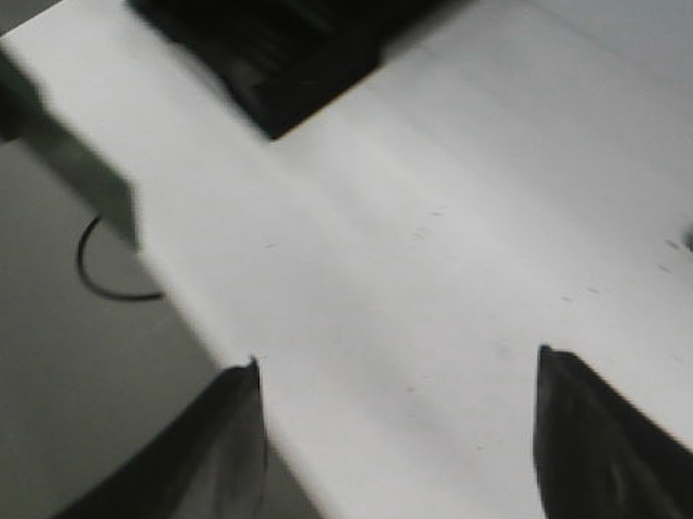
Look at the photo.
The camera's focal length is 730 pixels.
Operator: Give the depth of the spot at pixel (224, 454) relative to the camera.
Robot: It's roughly 9.5 centimeters from the lens.
Operator: Is the spot at pixel (321, 270) more remote from the camera than the spot at pixel (161, 516)? Reply YES or NO.
Robot: YES.
Operator: The spot at pixel (678, 180) — depth?
Robot: Depth: 38.3 centimeters.
Operator: Please determine how far apart the spot at pixel (450, 229) and the spot at pixel (678, 180) are.
Robot: Looks like 12.5 centimeters.
Operator: I need the actual distance from the spot at pixel (161, 516) to the spot at pixel (321, 270), not the on-screen one.
Robot: My estimate is 32.3 centimeters.
Operator: Guess how far the spot at pixel (291, 134) is from the lens.
Robot: Looks like 45.9 centimeters.
Operator: I'd like the distance from the camera to the spot at pixel (171, 60).
Robot: About 52.2 centimeters.
